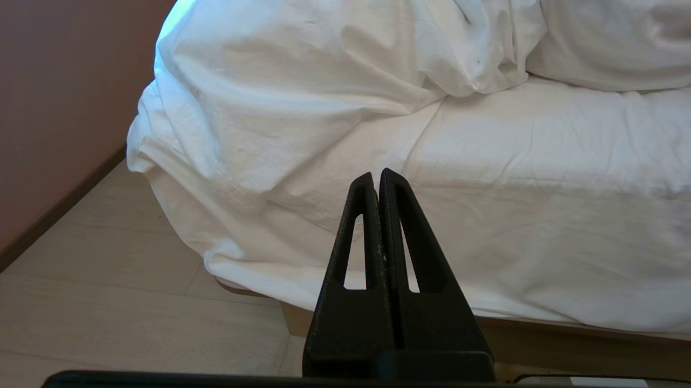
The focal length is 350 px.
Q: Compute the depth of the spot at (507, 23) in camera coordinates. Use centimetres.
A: 38.0 cm
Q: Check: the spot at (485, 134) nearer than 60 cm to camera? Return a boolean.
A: true
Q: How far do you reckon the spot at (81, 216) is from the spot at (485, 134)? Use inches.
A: 50.2 in
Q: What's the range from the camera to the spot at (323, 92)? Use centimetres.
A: 39.5 cm
